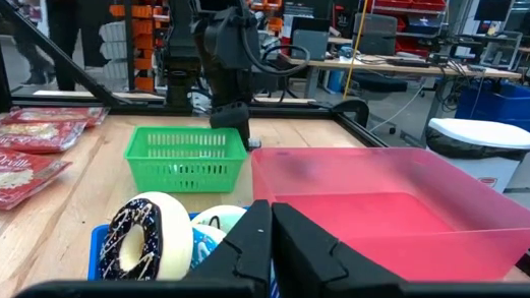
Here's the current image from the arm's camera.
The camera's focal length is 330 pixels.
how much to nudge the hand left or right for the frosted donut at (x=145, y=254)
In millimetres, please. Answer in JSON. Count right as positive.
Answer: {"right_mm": -70}
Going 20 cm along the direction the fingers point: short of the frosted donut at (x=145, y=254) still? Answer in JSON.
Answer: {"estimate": false}
